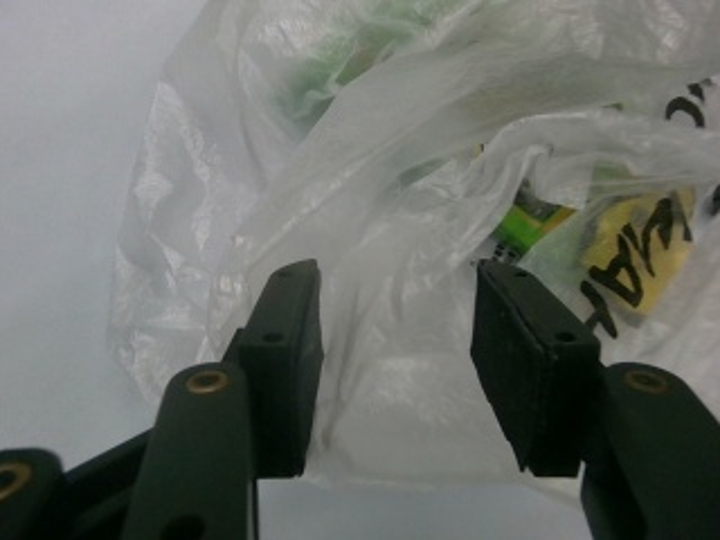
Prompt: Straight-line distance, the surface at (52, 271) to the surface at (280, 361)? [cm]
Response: 13.3 cm

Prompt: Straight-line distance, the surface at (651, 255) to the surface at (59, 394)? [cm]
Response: 22.2 cm

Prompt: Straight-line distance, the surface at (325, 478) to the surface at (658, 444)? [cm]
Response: 12.5 cm

